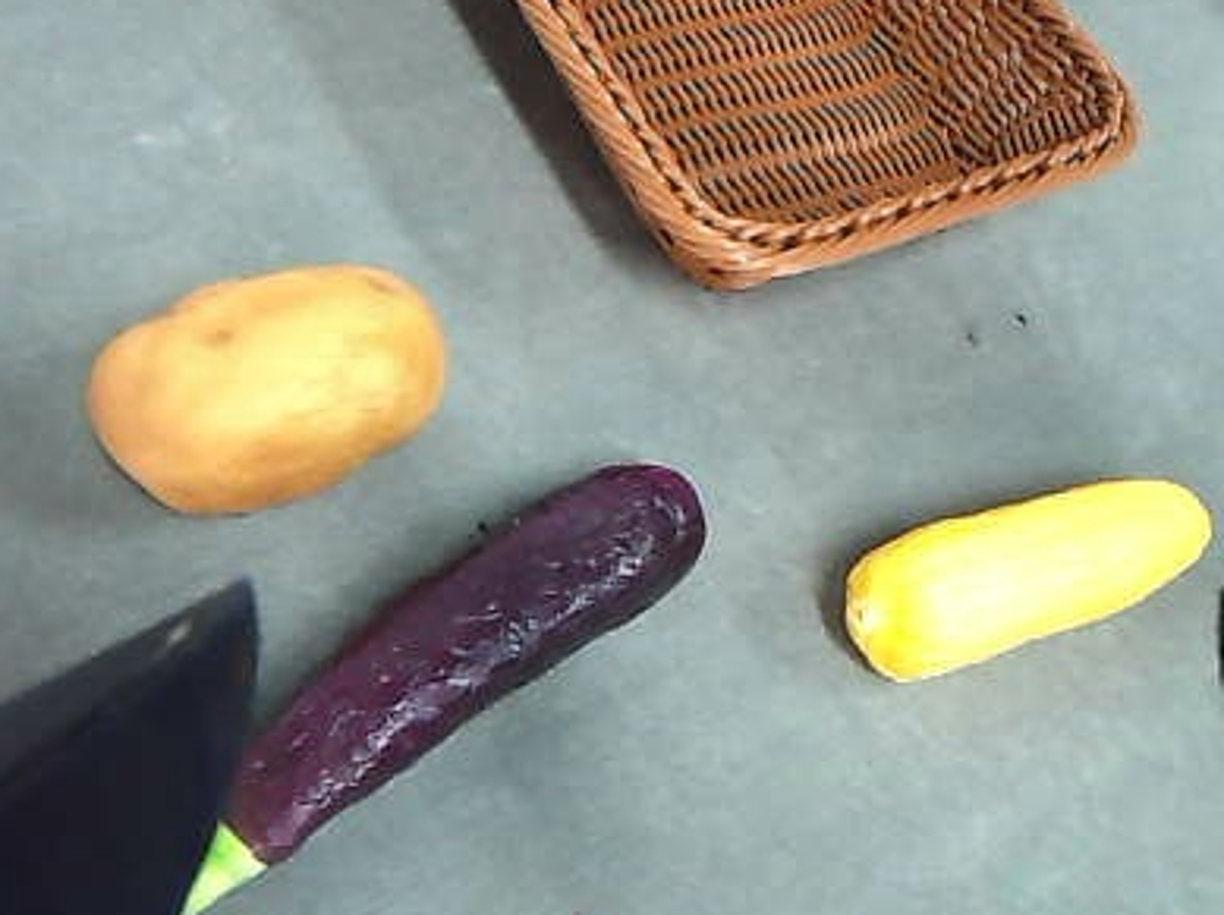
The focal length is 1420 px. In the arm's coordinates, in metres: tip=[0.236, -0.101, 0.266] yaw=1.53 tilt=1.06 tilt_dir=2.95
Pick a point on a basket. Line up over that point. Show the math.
Basket: at (816, 67)
Where the gripper would land: below the picture
Error right in the picture ≈ 0.090 m
Error up in the picture ≈ 0.373 m
Picture right, in the arm's axes = (cos(yaw), sin(yaw)) = (cos(1.53), sin(1.53)) = (0.041, 0.999)
Picture up, in the arm's axes = (-sin(yaw), cos(yaw)) = (-0.999, 0.041)
Move = error right × picture right + error up × picture up = 0.090 × (0.041, 0.999) + 0.373 × (-0.999, 0.041) = (-0.369, 0.105) m
Target = tip + move = (0.236, -0.101) + (-0.369, 0.105) = (-0.133, 0.004) m
Distance to move = √((-0.369)² + 0.105²) = 0.384 m
Already lined up (within 0.02 m)? 0.384 ≥ 0.02, so no
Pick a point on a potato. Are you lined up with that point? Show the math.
Potato: at (262, 388)
Where the gripper would land: below the picture
Error right in the picture ≈ -0.075 m
Error up in the picture ≈ 0.154 m
Picture right, in the arm's axes = (cos(yaw), sin(yaw)) = (cos(1.53), sin(1.53)) = (0.041, 0.999)
Picture up, in the arm's axes = (-sin(yaw), cos(yaw)) = (-0.999, 0.041)
Move = error right × picture right + error up × picture up = -0.075 × (0.041, 0.999) + 0.154 × (-0.999, 0.041) = (-0.157, -0.069) m
Target = tip + move = (0.236, -0.101) + (-0.157, -0.069) = (0.079, -0.170) m
Distance to move = √((-0.157)² + (-0.069)²) = 0.171 m
Lined up (within 0.02 m)? 0.171 ≥ 0.02, so no
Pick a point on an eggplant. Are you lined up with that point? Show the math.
Eggplant: at (612, 539)
Where the gripper would land: below the picture
Error right in the picture ≈ 0.018 m
Error up in the picture ≈ 0.135 m
Picture right, in the arm's axes = (cos(yaw), sin(yaw)) = (cos(1.53), sin(1.53)) = (0.041, 0.999)
Picture up, in the arm's axes = (-sin(yaw), cos(yaw)) = (-0.999, 0.041)
Move = error right × picture right + error up × picture up = 0.018 × (0.041, 0.999) + 0.135 × (-0.999, 0.041) = (-0.134, 0.024) m
Target = tip + move = (0.236, -0.101) + (-0.134, 0.024) = (0.102, -0.077) m
Distance to move = √((-0.134)² + 0.024²) = 0.136 m
Lined up (within 0.02 m)? 0.136 ≥ 0.02, so no
